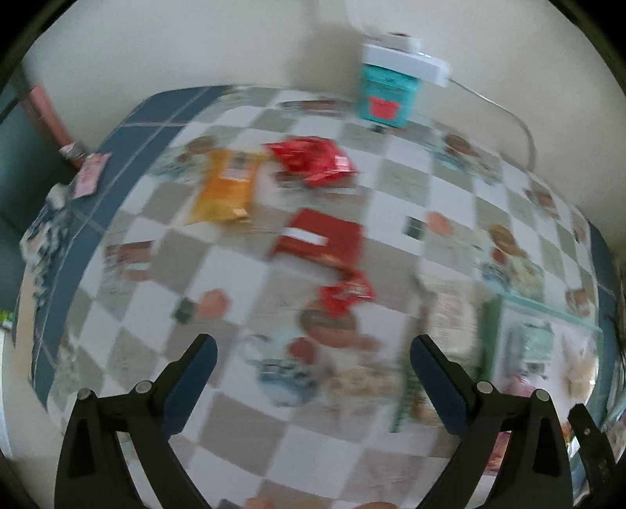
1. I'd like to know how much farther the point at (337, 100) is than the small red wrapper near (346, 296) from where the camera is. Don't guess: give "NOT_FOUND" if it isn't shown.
130 mm
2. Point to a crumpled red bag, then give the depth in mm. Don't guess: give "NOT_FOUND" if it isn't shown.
(313, 159), 221 mm
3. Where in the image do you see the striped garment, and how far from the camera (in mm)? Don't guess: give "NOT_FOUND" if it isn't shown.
NOT_FOUND
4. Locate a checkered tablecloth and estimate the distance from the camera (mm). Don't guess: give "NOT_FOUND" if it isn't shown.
(250, 423), 163 mm
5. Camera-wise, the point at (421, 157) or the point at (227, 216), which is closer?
The point at (227, 216)
